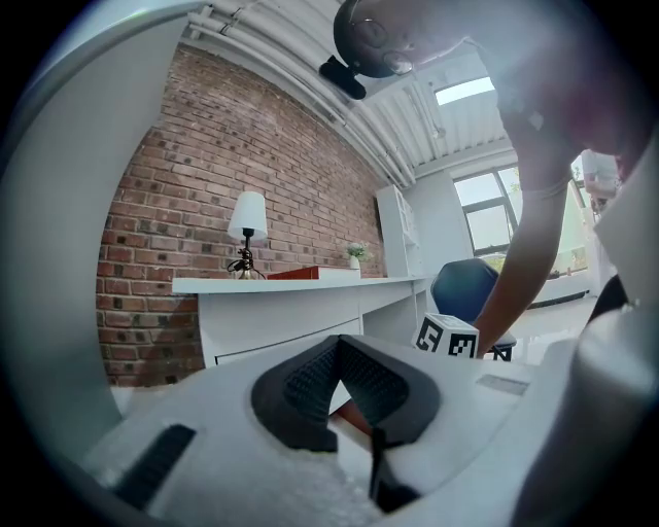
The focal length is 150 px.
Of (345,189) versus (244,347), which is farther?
(345,189)

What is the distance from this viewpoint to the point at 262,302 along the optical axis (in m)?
0.20

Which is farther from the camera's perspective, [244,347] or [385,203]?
[385,203]

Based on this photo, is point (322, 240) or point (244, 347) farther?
point (322, 240)

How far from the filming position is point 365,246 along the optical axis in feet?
3.87

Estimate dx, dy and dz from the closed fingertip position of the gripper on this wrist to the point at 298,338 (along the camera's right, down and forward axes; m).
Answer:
(-0.067, 0.073, 0.128)

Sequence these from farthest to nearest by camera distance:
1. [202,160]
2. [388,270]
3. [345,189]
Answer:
[388,270]
[345,189]
[202,160]

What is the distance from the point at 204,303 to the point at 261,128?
122.7cm

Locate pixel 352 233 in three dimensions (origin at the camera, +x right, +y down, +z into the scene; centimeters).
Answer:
(18.0, -27.7, 145.6)

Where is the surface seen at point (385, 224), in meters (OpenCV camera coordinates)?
(0.629, -0.453, 1.804)

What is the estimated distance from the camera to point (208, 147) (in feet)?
1.85

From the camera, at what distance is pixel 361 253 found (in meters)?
1.16

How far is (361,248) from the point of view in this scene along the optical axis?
1.15 metres

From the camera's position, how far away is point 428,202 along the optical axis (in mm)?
2541

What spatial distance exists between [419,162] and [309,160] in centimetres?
258.7

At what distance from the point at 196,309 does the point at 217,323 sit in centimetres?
54.7

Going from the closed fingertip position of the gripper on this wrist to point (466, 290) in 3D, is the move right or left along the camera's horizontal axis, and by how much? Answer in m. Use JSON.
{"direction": "right", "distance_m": 0.802}

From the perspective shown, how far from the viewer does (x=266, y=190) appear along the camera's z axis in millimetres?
821

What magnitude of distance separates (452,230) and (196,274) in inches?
125.97

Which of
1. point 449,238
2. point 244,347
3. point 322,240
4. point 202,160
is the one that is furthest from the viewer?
point 449,238

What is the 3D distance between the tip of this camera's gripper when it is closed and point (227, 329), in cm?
15.6

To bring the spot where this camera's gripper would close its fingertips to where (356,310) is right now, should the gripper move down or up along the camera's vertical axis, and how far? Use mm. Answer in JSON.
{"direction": "down", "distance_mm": 66}

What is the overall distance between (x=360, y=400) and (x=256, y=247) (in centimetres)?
80.5

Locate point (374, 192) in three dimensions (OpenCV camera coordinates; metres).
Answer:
(0.576, -0.987, 2.066)

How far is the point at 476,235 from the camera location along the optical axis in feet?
7.35

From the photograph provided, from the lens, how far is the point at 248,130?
2.436ft

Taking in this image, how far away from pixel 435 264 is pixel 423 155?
2034 mm
